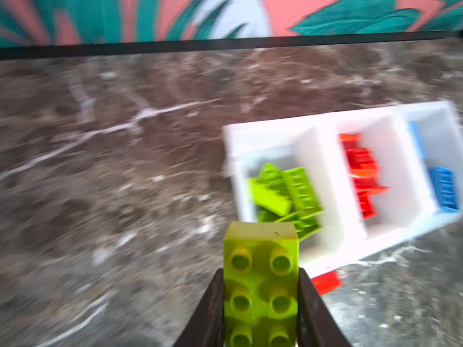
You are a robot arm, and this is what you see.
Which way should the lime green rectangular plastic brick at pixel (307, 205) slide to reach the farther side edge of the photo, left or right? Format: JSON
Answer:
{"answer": "left"}
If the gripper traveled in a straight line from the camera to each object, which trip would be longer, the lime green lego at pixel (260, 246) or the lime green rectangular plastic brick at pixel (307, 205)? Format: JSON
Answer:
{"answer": "the lime green rectangular plastic brick"}
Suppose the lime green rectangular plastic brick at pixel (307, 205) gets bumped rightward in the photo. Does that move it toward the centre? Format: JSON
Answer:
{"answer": "no"}
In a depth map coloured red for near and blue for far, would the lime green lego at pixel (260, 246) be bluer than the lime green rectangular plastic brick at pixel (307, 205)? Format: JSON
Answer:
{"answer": "no"}
